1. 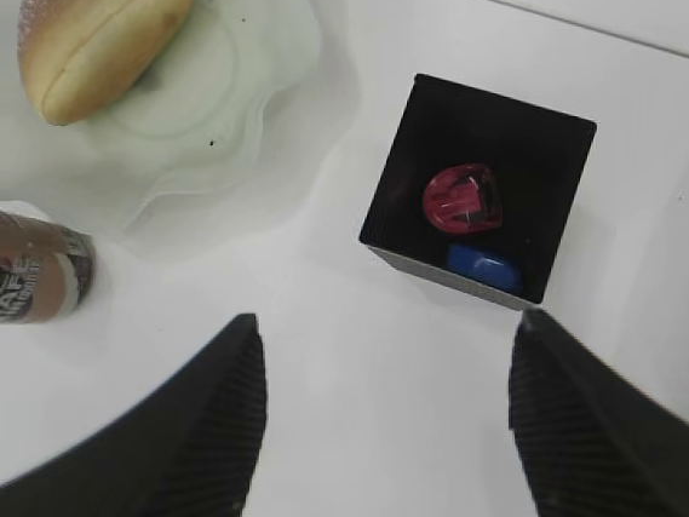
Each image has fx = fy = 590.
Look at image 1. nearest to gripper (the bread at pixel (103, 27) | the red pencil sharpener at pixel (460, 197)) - the red pencil sharpener
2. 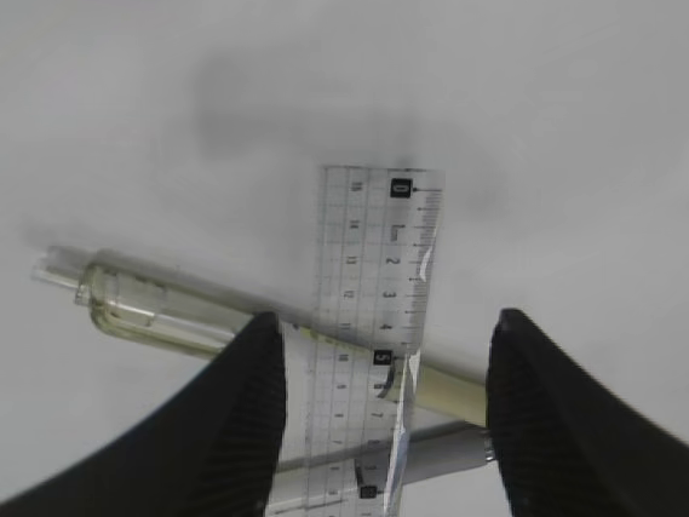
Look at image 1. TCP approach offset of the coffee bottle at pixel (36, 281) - 16.9 centimetres
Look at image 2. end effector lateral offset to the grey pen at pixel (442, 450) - right: 1.8 centimetres
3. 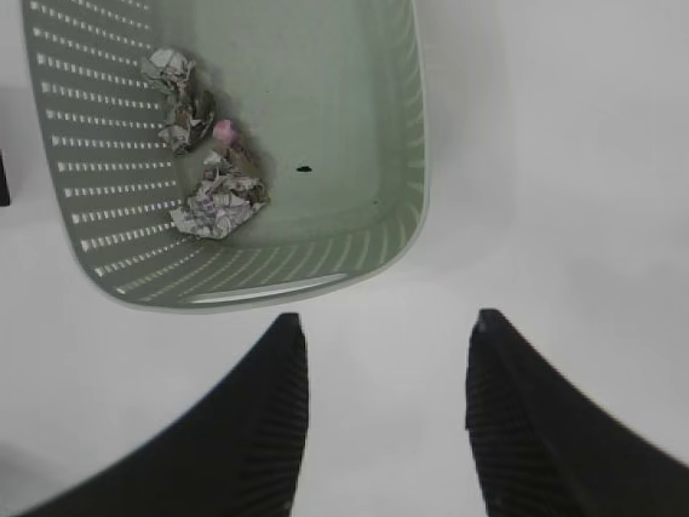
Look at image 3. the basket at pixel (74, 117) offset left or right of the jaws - left: 13.3 centimetres
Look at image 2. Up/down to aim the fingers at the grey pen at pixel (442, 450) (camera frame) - down
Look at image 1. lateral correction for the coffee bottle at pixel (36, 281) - left
